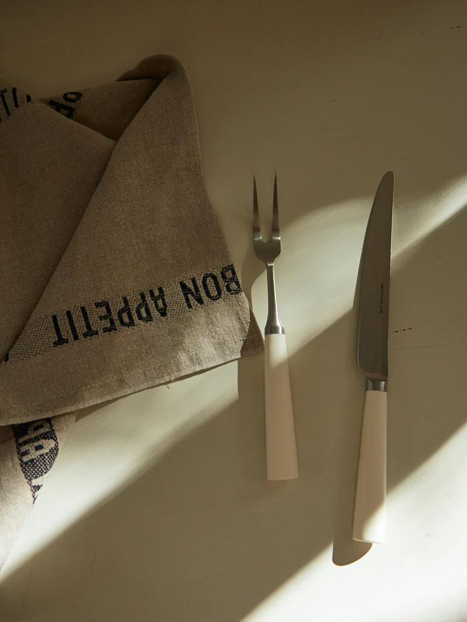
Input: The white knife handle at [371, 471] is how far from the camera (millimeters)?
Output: 592 mm
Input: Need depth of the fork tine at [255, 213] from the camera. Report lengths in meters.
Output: 0.654 m
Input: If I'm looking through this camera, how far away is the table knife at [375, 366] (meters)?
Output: 0.622 m
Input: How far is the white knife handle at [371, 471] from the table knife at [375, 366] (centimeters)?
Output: 8.6 cm
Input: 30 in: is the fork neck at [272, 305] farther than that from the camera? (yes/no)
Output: no
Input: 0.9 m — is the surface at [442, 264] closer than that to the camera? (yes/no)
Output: yes
